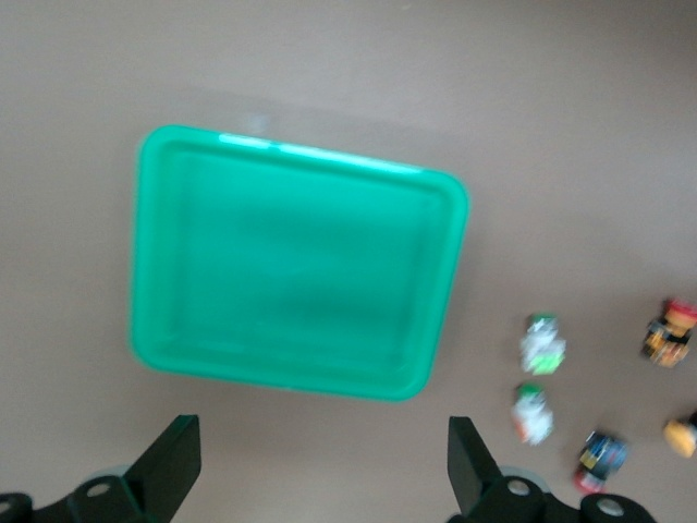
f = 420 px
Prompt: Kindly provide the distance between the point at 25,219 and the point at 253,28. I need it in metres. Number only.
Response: 0.314

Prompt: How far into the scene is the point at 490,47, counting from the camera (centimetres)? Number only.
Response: 42.0

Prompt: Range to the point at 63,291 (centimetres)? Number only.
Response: 47.1

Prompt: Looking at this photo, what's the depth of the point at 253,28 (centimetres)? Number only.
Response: 40.7

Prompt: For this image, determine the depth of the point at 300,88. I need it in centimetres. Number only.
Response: 42.4

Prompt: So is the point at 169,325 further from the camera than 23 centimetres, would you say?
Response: yes

